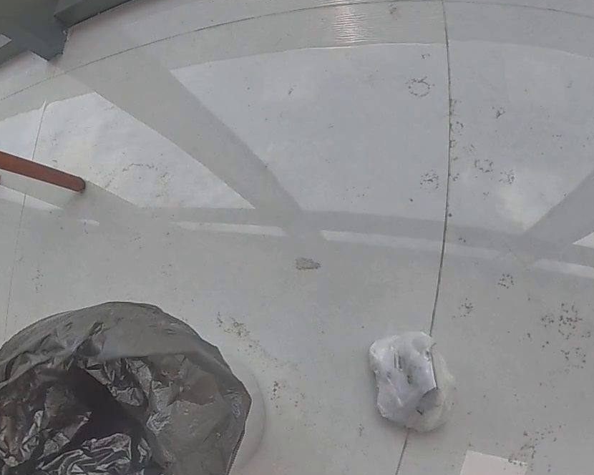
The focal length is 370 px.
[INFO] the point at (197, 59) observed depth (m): 0.608
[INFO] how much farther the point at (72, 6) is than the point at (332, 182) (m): 0.191
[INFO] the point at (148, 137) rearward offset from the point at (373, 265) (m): 0.144
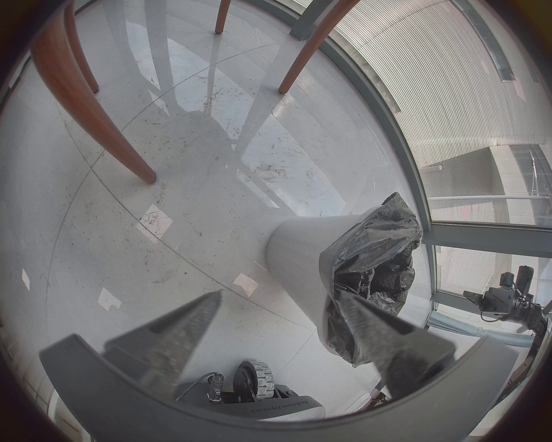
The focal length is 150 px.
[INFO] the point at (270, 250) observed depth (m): 0.334
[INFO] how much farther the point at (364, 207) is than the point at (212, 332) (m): 0.198
